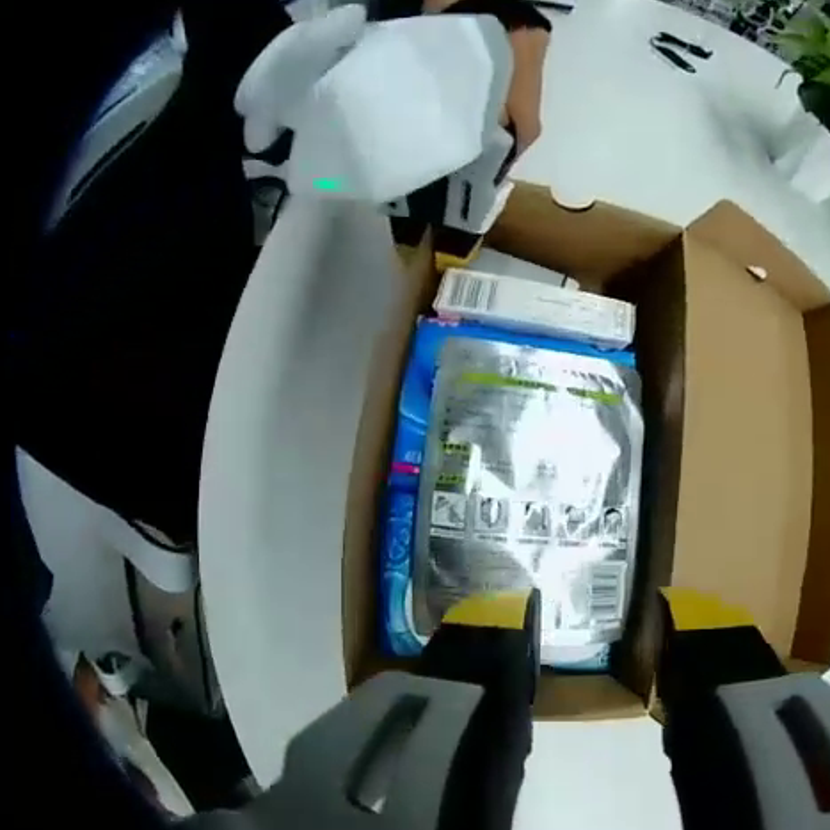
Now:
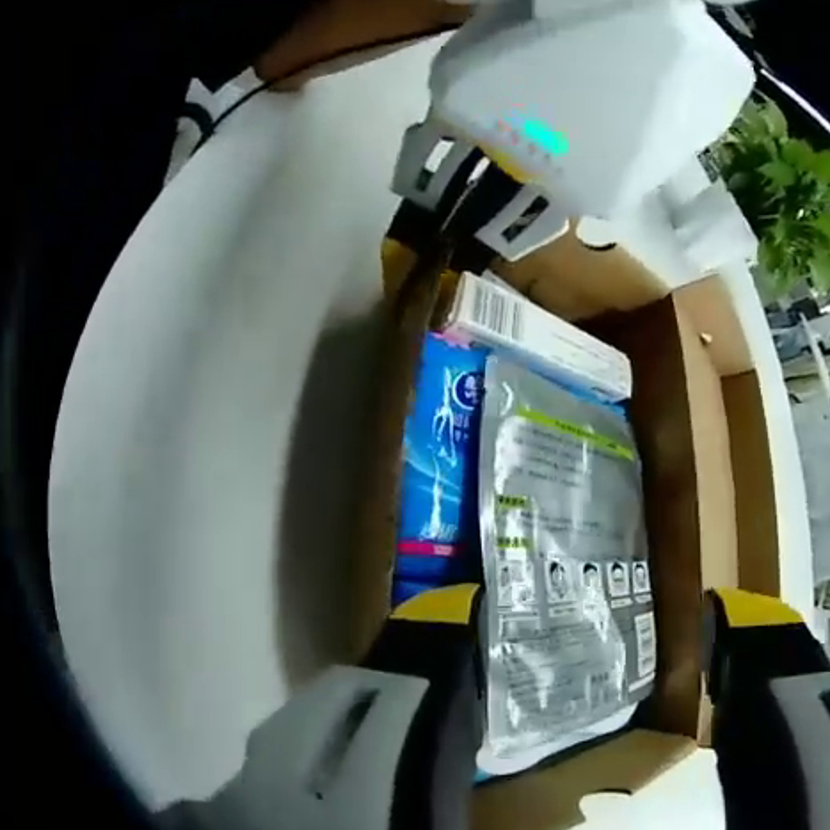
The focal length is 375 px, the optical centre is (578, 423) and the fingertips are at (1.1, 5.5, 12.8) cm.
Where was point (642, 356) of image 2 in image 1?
[663, 301]
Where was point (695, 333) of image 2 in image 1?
[741, 269]
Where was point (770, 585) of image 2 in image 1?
out of view
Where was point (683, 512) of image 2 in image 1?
[674, 460]
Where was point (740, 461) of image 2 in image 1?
[822, 410]
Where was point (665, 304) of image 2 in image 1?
[677, 246]
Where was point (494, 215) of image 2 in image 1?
[446, 205]
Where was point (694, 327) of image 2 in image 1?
[735, 264]
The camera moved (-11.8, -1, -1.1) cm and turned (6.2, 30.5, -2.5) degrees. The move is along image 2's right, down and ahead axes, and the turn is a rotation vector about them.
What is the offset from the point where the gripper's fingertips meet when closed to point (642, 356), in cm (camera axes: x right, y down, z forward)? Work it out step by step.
In image 1: (663, 301)
Lens distortion: small
With the camera's turn undone = (663, 301) rotated by (-6.2, -30.5, 2.5) degrees = (463, 343)
Disparity in x = 463 - 642 = -179 px
Pixels from centre = 463 - 578 = -115 px
Depth = (focal length * move right - pixels from centre * move ahead) / disparity = (375 * (-11.8) - (-115) * (-1.1)) / (-179) = (-4425 - 126.5) / (-179) = -4551.5 / (-179) = 25.4 cm
Right of the camera = (x - centre x) * depth / focal length = (642 - 578) * 25.4 / 375 = 4.3 cm
Down from the camera = (y - centre y) * depth / focal length = (356 - 423) * 25.4 / 375 = -4.5 cm
From the fingertips = (right, down, depth) - fingertips = (4.3, -4.5, 25.4) - (1.1, 5.5, 12.8) = (3.2, -10.0, 12.6) cm
Between the fingers? no
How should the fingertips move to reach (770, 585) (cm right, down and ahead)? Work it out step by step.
In image 1: out of view, so can't triangulate
Estimated depth ≈ 29.2 cm
Right of the camera ≈ 17.8 cm
Down from the camera ≈ 15.1 cm
From the fingertips = (right, down, depth) - fingertips = (17.8, 15.1, 29.2) - (1.1, 5.5, 12.8) = (16.7, 9.6, 16.4) cm
Between the fingers? no
